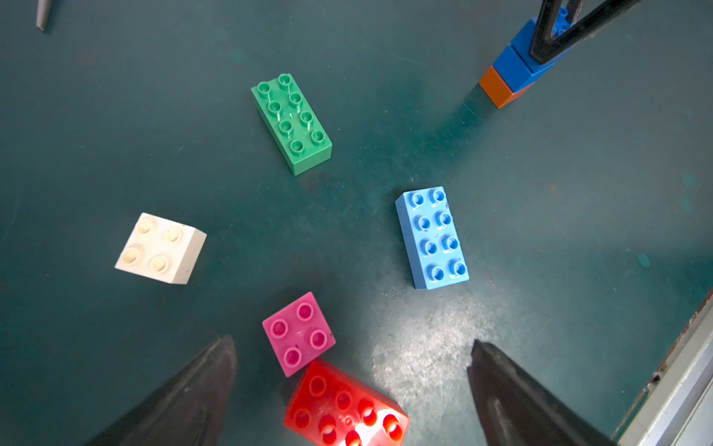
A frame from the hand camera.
If the photo were rotated 180 degrees, which side of the light blue brick at [432, 240] would the pink brick at [298, 332] be on, left or right?
A: left
B: right
Answer: B
If the long green brick at [298, 132] were shoved straight toward the light blue brick at [432, 240], which way would it slide in the camera's view, left or right?
A: right
B: left
Answer: A
Which of the light blue brick at [432, 240] or the pink brick at [298, 332] sits with a smaller gap to the image's lower border?
A: the pink brick
B: the light blue brick
Answer: A
